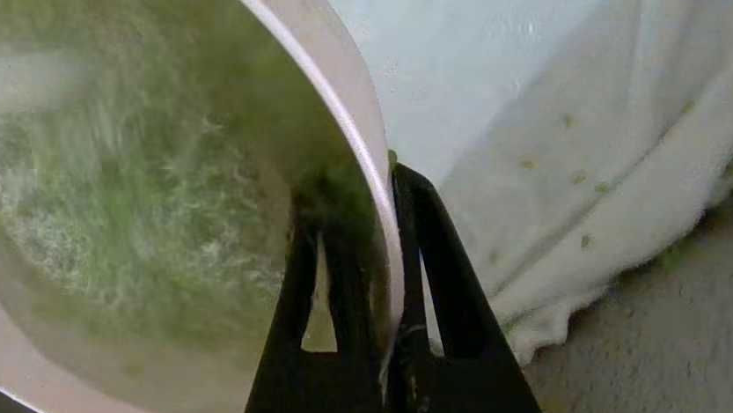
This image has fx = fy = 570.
The crumpled white cloth near (x=587, y=106) and pixel (x=730, y=58) are 6.2 cm apart.
Pixel (x=523, y=86) sits 29.3 cm from the camera.
The crumpled white cloth near (x=587, y=106) sits 29.0 cm from the camera.
Pixel (x=730, y=58) has a depth from the camera of 27.0 cm.
Pixel (x=554, y=357) has a depth from the camera of 34.0 cm.
Measured in 3D, the distance from pixel (x=523, y=86) to pixel (x=622, y=354) is 14.4 cm.
